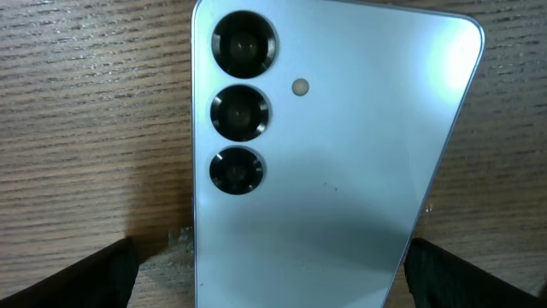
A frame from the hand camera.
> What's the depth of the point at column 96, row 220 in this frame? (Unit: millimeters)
I'd say 92 mm.
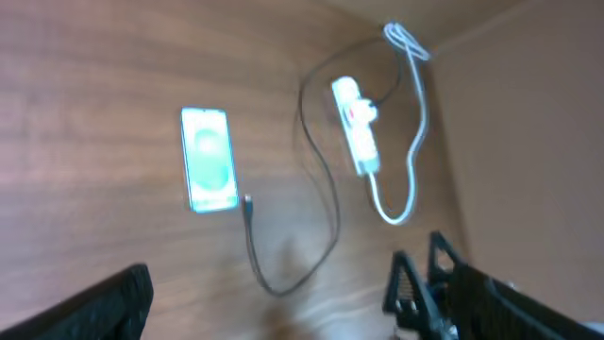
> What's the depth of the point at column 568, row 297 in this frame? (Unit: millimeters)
I'd say 711 mm.
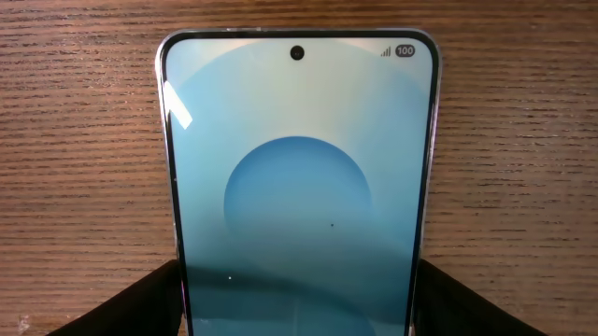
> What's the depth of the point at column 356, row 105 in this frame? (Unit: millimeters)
I'd say 77 mm.
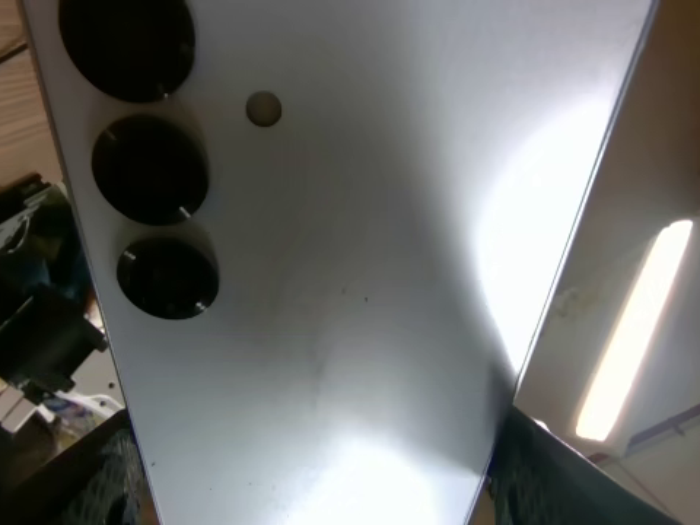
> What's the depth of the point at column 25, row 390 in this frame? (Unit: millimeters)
I'd say 399 mm.
